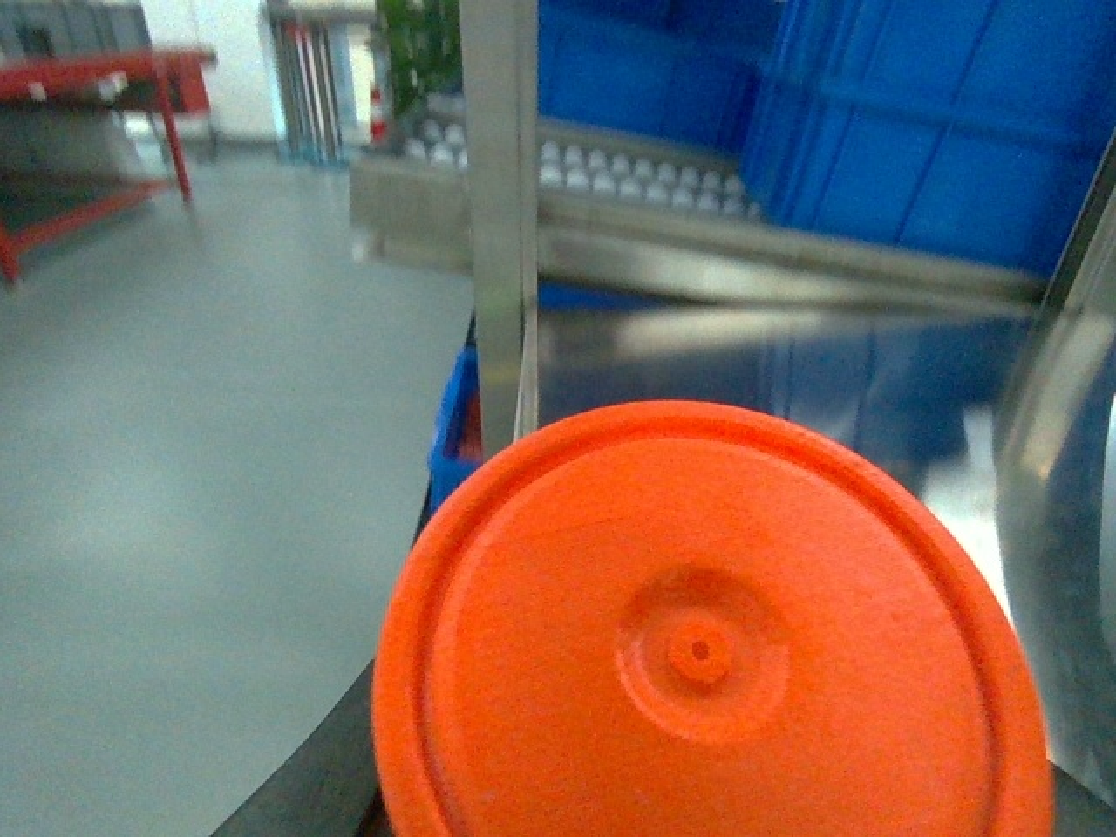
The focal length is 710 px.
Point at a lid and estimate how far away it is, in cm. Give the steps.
Pixel: (680, 619)
Endpoints: (387, 619), (1005, 619)
Span in pixels = 1005 - 387 = 618 px
Actual span ≈ 5.8 cm
Distance from the camera = focal length · actual span / span in pixels = 710 · 5.8 / 618 = 6.7 cm
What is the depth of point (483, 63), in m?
0.61
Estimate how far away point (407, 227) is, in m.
0.74
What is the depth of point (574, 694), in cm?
6.7
